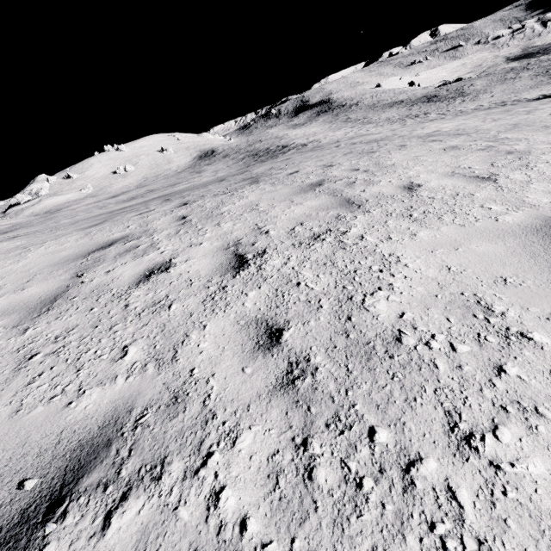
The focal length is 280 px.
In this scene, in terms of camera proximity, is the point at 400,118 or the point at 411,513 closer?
the point at 411,513

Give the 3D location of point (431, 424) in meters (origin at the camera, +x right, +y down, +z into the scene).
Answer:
(0.72, 0.68, 1.27)

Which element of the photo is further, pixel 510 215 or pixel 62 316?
pixel 510 215

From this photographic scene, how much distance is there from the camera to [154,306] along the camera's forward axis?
2.62 m

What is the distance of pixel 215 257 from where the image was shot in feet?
11.1

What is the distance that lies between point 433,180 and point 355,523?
16.8 ft

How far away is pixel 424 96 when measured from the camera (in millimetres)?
70438

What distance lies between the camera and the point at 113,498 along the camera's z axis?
1.23 metres

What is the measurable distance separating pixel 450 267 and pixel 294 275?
135 cm

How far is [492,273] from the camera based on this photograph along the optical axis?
86.2 inches

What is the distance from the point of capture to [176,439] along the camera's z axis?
1420 mm

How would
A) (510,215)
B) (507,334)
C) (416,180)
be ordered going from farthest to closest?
1. (416,180)
2. (510,215)
3. (507,334)

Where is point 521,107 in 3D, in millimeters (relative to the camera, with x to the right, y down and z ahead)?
(19266, -13192, 21594)

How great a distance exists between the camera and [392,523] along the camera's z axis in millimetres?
999

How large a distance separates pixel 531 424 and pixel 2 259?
23.7 feet

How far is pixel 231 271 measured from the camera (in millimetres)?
2982

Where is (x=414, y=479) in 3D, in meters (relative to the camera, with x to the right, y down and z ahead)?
(0.56, 0.81, 1.10)

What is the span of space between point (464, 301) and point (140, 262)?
362 centimetres

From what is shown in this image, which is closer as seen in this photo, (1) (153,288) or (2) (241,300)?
(2) (241,300)

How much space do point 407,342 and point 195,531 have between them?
4.67ft

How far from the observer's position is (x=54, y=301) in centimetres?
311

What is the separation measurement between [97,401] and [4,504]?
545 mm

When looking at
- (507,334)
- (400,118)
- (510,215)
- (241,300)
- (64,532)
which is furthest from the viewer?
(400,118)
